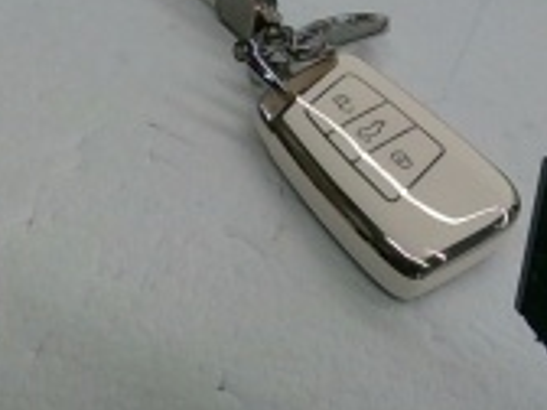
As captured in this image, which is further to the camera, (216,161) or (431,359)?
(216,161)

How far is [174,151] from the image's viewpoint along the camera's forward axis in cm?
17.8

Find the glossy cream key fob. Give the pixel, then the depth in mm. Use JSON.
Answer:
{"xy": [389, 183], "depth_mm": 163}

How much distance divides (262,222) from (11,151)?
0.06m

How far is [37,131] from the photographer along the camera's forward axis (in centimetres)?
17.5

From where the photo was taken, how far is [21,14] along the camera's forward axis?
0.20 m

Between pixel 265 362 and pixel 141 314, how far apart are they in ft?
0.09

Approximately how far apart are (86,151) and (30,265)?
3.6 centimetres

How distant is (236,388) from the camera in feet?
0.46

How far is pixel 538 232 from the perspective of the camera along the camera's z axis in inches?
4.16

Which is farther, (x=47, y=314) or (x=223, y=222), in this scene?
(x=223, y=222)

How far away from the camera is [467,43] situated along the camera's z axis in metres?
0.23

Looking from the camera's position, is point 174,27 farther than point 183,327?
Yes

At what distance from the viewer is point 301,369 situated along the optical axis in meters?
0.14

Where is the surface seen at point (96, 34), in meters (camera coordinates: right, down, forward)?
(-0.052, -0.049, 0.203)

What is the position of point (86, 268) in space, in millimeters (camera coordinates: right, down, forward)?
(-41, 14, 151)

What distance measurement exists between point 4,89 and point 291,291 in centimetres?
9.4

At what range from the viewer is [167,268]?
155 mm
